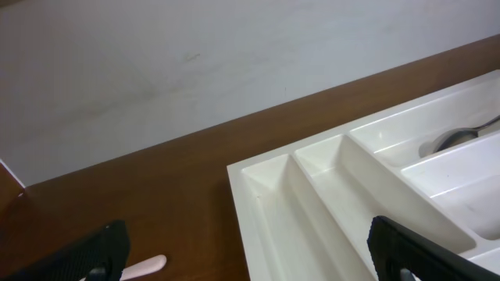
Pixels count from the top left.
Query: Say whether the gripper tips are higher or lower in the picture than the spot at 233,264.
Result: Higher.
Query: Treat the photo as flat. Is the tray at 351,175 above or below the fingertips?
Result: Above.
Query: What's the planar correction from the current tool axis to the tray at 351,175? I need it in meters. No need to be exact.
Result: 0.14m to the right, 0.13m down.
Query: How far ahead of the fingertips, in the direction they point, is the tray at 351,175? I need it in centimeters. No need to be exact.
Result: Around 23cm.
